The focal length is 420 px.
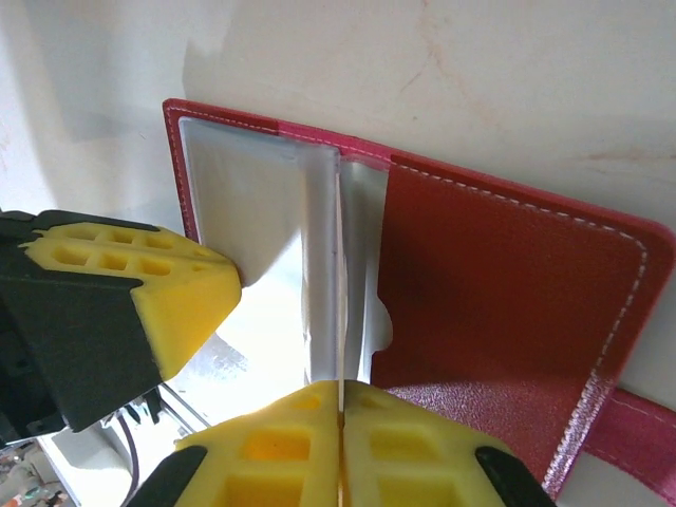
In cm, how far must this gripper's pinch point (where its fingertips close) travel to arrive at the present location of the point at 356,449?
3.1

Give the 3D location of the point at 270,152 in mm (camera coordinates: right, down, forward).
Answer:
(-19, -29, 120)

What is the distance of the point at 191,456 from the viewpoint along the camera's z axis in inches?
2.38

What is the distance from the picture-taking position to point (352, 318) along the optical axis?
0.423 feet

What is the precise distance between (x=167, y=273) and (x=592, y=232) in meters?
0.122

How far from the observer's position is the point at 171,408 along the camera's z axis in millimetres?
340

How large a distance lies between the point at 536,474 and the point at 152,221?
0.199 meters

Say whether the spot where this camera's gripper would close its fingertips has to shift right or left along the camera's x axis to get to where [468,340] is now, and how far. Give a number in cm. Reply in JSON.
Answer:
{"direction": "right", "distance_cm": 3.2}

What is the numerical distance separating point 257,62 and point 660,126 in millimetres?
101

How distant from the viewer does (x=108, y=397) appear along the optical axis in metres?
0.131

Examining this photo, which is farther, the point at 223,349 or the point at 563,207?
the point at 223,349

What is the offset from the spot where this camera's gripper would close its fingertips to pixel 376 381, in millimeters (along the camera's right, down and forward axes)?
(12, 8, 40)

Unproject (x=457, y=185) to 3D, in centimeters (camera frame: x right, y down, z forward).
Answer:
(2.7, -1.5, 9.1)

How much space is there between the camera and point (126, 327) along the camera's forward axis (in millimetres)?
123

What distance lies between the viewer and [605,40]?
0.068m

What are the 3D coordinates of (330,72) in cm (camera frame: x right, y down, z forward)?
(-0.2, -4.7, 10.6)

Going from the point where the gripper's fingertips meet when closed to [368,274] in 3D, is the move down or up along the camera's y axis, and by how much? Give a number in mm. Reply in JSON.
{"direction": "up", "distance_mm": 28}

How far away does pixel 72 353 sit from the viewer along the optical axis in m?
0.121

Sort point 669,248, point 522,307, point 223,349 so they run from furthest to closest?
point 223,349, point 522,307, point 669,248

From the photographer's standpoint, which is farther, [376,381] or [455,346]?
[376,381]

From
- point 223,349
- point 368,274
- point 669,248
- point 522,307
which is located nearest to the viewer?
point 669,248

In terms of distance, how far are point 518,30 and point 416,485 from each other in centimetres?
7.9

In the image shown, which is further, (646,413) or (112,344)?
(112,344)

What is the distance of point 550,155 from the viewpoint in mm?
80

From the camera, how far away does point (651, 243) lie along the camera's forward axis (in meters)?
0.072

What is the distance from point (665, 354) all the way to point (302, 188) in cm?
9.0

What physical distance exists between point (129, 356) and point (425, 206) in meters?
0.099
